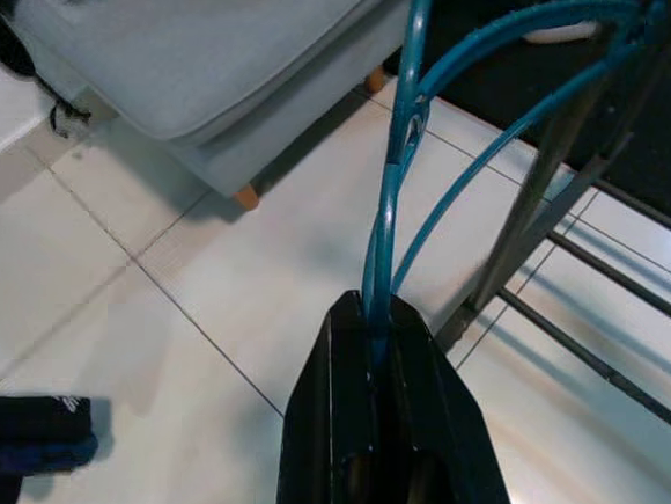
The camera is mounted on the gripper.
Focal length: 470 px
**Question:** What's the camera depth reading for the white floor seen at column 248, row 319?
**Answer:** 31.7in.

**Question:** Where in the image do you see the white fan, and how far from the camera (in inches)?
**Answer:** Not found.

